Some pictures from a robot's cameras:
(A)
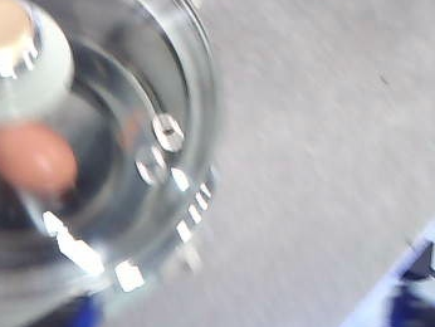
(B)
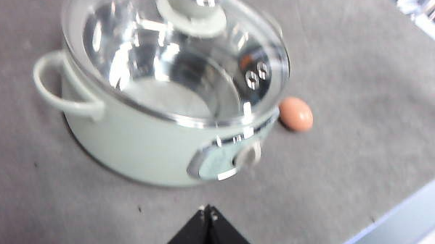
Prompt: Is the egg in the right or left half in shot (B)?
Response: right

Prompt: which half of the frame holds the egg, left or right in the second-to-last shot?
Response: left

